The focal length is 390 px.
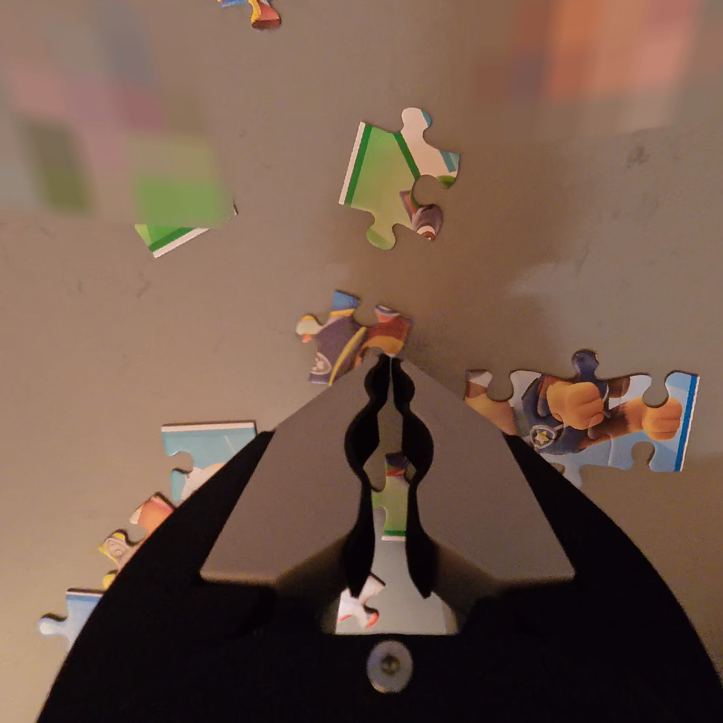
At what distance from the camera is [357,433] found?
0.098 m

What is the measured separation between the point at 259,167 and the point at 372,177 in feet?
0.141

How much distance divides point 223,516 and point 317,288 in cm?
10.6

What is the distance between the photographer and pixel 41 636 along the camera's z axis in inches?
7.13

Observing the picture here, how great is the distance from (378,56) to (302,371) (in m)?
0.120

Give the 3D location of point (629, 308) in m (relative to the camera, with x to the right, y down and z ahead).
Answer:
(0.111, -0.021, 0.154)

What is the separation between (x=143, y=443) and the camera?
172mm

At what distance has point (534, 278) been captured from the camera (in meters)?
0.157

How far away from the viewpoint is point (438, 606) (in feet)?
0.554

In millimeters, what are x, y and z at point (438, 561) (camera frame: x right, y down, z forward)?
(14, 36, 66)

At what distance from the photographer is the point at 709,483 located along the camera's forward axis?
0.513 ft

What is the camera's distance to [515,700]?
0.137 feet

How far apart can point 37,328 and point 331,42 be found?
15.6cm

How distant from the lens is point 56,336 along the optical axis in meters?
0.170

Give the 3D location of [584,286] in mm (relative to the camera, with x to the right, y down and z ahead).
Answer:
(92, -30, 155)

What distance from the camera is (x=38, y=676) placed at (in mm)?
183

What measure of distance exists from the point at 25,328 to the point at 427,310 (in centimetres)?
16.0
